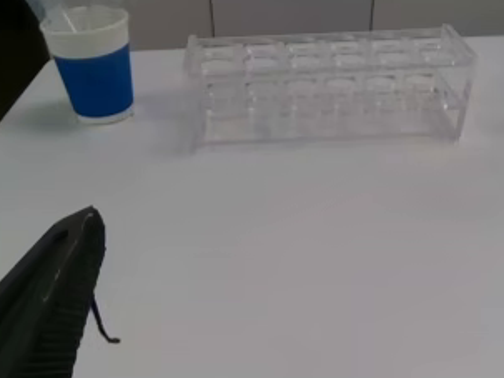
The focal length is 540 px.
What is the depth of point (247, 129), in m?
0.477
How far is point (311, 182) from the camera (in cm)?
43.0
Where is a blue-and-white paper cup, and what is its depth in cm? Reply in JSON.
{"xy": [92, 50], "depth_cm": 46.9}
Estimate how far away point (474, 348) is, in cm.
30.2
